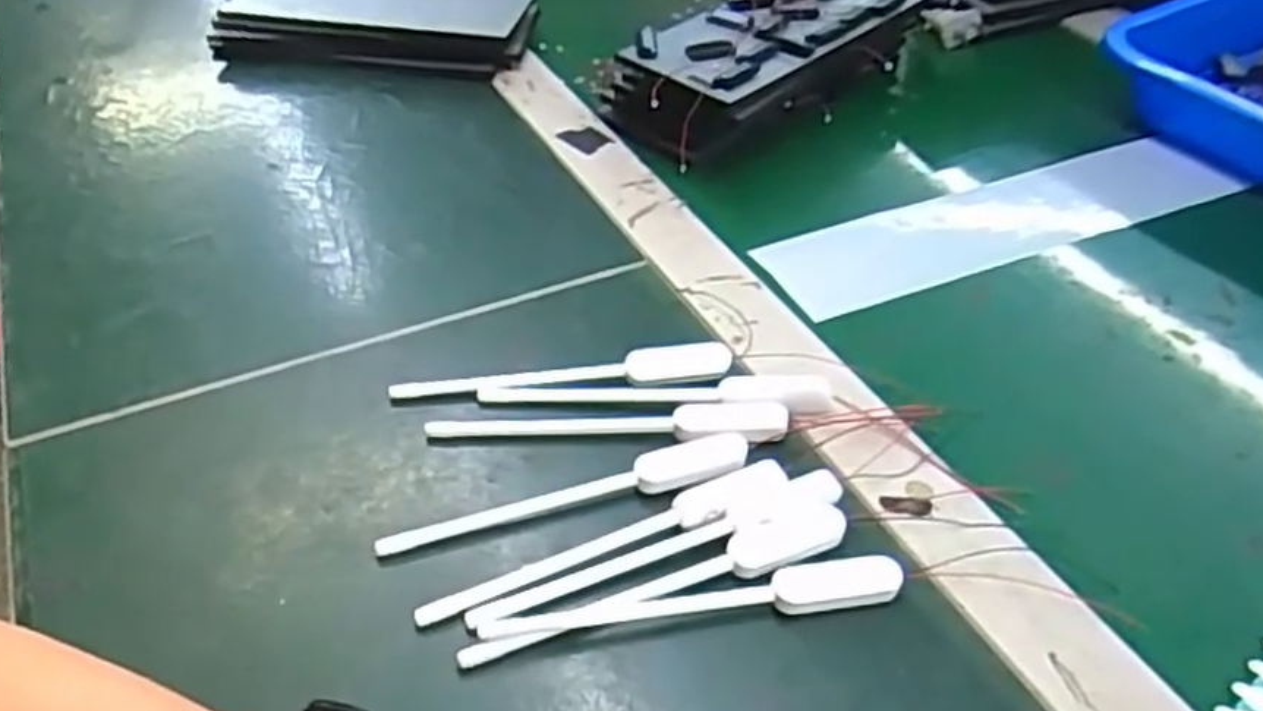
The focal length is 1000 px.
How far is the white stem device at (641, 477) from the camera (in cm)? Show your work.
Opposite edges: (373, 549), (749, 446)
True span ≈ 14.7 cm
Span in the image = sqrt((749 - 373)^2 + (549 - 446)^2) = 390 px
Depth = focal length * true span / span in the image = 1000 * 14.7 / 390 = 37.7 cm
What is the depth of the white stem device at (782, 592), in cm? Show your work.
Opposite edges: (478, 633), (904, 576)
True span ≈ 14.7 cm
Span in the image = sqrt((904 - 478)^2 + (633 - 576)^2) = 430 px
Depth = focal length * true span / span in the image = 1000 * 14.7 / 430 = 34.2 cm
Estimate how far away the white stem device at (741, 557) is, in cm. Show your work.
Opposite edges: (457, 660), (844, 516)
True span ≈ 14.3 cm
Span in the image = sqrt((844 - 457)^2 + (660 - 516)^2) = 413 px
Depth = focal length * true span / span in the image = 1000 * 14.3 / 413 = 34.6 cm
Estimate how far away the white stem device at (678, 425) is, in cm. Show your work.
Opposite edges: (424, 423), (790, 421)
True span ≈ 14.7 cm
Span in the image = sqrt((790 - 424)^2 + (423 - 421)^2) = 366 px
Depth = focal length * true span / span in the image = 1000 * 14.7 / 366 = 40.2 cm
